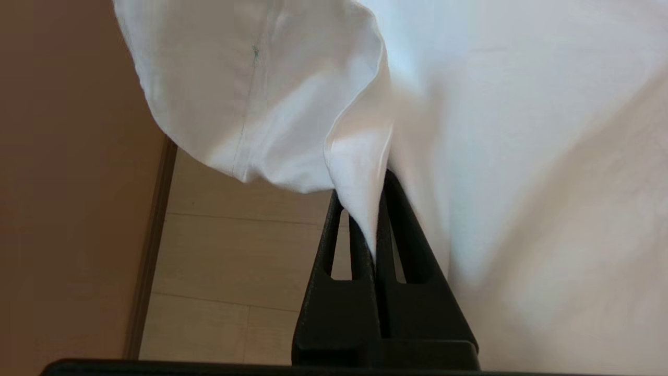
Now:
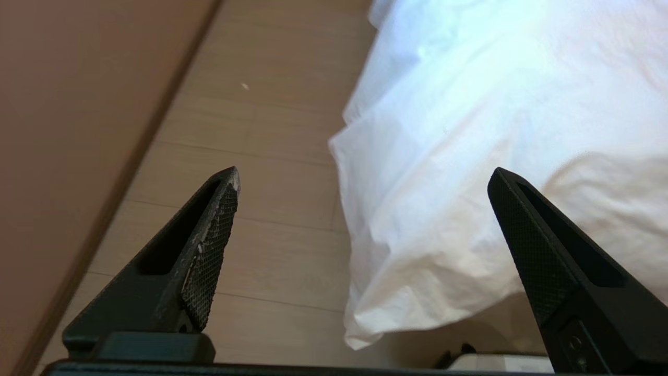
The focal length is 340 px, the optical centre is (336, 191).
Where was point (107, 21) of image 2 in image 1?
out of view
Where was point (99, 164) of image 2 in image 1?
[139, 113]
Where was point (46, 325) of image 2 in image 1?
[141, 266]
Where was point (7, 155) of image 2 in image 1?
[46, 126]
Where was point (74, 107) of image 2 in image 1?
[92, 57]
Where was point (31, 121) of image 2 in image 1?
[55, 84]
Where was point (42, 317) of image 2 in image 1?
[135, 261]
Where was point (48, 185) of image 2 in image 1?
[96, 145]
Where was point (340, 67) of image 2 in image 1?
out of view
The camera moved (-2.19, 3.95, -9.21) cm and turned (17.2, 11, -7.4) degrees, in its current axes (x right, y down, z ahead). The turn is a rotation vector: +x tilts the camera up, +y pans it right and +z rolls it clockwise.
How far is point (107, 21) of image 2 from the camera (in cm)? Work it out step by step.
Match in image 1: out of view, so can't triangulate
Depth by eye: about 76.7 cm
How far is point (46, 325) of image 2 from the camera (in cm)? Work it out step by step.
Match in image 1: (141, 266)
Lens distortion: small
Corrected for the turn = (141, 266) rotated by (-17.2, -11, 7.4) degrees = (-10, 367)
Disparity in x = -10 - 46 = -56 px
Pixels from centre = -10 - 336 = -346 px
Depth = (focal length * move right - pixels from centre * move ahead) / disparity = (340 * (-2.19) - (-346) * (-9.21)) / (-56) = (-744.6 - 3186.66) / (-56) = -3931.26 / (-56) = 70.2 cm
